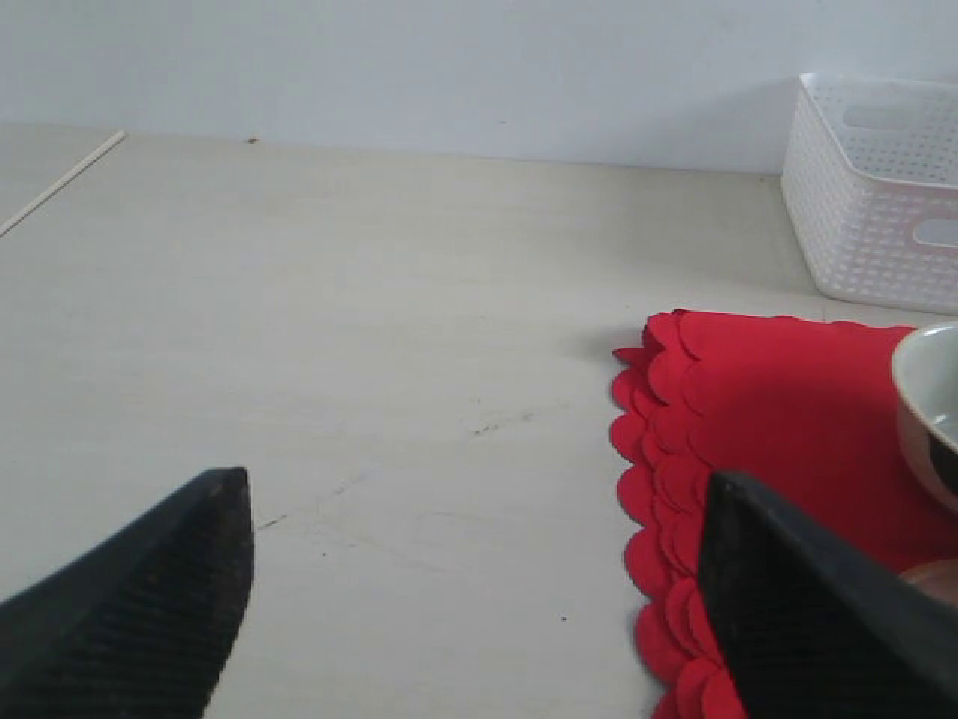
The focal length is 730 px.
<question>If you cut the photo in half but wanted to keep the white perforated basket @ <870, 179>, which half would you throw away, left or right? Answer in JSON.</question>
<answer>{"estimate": "left"}</answer>
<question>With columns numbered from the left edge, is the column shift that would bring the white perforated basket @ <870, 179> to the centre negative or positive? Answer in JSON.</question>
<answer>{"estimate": "negative"}</answer>
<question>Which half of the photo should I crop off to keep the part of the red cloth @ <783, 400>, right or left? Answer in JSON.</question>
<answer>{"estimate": "left"}</answer>
